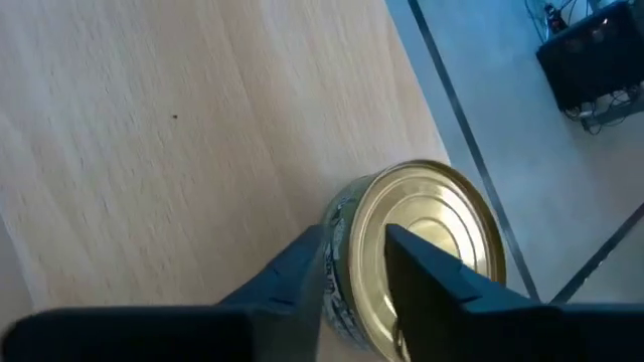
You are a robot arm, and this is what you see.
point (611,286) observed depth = 6.8 ft
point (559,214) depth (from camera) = 6.3 ft
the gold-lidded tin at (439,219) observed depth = 0.5 ft
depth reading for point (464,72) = 5.9 ft
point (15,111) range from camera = 0.3 ft
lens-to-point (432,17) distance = 5.8 ft
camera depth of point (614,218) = 7.4 ft
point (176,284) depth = 0.4 ft
